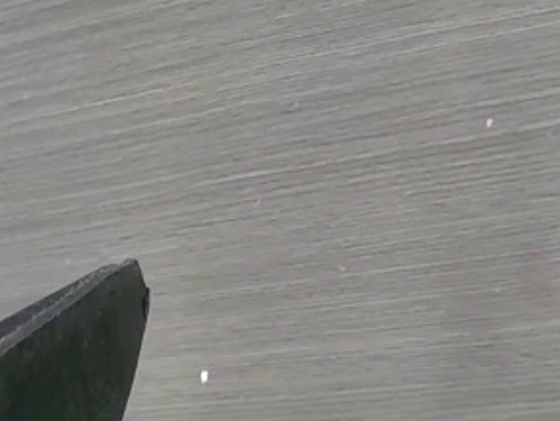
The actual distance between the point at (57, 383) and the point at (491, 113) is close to 10.9 inches.
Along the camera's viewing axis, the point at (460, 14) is 14.7 inches out.
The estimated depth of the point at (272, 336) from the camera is 15.1 inches.
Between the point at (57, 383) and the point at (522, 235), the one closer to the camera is the point at (57, 383).
